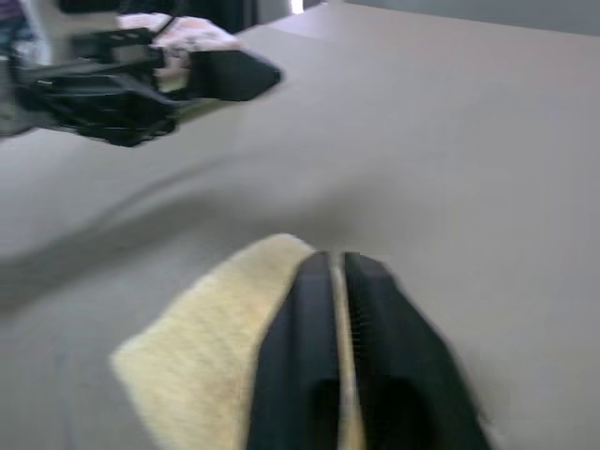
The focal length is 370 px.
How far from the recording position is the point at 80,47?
226mm

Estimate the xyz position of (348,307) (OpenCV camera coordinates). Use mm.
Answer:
(11, 18, 79)

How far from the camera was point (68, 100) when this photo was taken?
22.5 cm

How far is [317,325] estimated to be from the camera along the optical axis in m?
0.067

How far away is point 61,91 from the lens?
22.3cm

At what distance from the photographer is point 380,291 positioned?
0.247 feet

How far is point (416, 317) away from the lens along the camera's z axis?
0.231ft

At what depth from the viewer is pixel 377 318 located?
0.225ft

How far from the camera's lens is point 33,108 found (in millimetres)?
234

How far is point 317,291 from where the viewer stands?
7.5 centimetres
